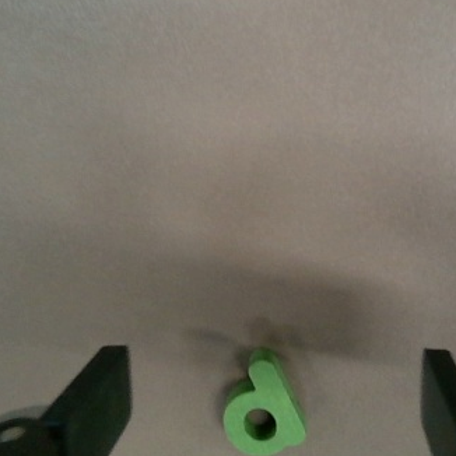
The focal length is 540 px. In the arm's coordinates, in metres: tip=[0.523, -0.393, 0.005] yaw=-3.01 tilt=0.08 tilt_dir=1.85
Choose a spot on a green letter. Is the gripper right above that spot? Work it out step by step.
Green letter: pixel (262, 410)
Going straight down, the gripper lands at: (276, 374)
Offset right in the image ≈ -0.005 m
Offset up in the image ≈ -0.017 m
Image right, in the arm's axes = (cos(yaw), sin(yaw)) = (cos(-3.01), sin(-3.01)) = (-0.991, -0.131)
Image up, in the arm's axes = (-sin(yaw), cos(yaw)) = (0.131, -0.991)
Move = offset right × image right + offset up × image up = -0.005 × (-0.991, -0.131) + (-0.017) × (0.131, -0.991) = (0.003, 0.018) m
Goal = tip + move = (0.523, -0.393) + (0.003, 0.018) = (0.526, -0.375) m
Distance to move = √(0.003² + 0.018²) = 0.018 m
Lined up (within 0.02 m)? 0.018 < 0.02, so yes
